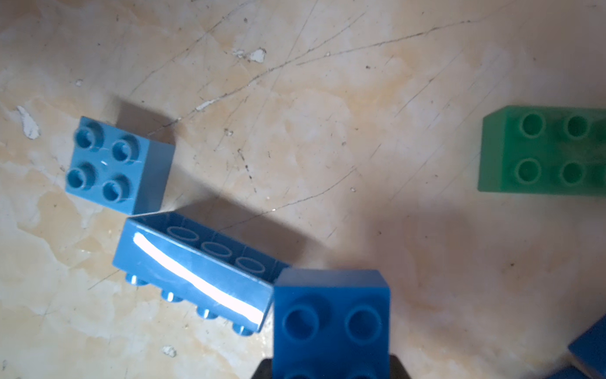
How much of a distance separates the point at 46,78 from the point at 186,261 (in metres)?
0.119

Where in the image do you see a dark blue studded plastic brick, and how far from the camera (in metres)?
[331, 342], 0.073 metres

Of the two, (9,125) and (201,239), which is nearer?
(201,239)

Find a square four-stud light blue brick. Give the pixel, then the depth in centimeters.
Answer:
[117,164], 13.4 centimeters

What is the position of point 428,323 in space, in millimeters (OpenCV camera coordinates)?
(61, 61, 133)

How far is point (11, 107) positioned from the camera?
0.162m

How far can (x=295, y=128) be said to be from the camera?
0.467 ft

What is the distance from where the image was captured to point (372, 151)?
0.451 ft

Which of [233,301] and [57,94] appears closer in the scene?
[233,301]

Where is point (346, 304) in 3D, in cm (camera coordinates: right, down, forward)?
(1.2, 2.8, 7.4)

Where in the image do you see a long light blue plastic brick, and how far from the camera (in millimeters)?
[194, 273], 116 millimeters

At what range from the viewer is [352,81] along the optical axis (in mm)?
139

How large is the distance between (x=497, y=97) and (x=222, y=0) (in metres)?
0.134

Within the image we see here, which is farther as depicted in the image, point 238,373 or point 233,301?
point 238,373

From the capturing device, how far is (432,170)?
134 millimetres

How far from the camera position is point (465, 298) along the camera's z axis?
13.1 cm

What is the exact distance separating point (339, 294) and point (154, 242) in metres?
0.081

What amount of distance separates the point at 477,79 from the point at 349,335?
121 mm

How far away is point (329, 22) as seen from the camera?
14.1 centimetres

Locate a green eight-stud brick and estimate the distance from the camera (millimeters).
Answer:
(580, 150), 109 millimeters

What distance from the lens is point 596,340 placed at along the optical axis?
11.6 centimetres
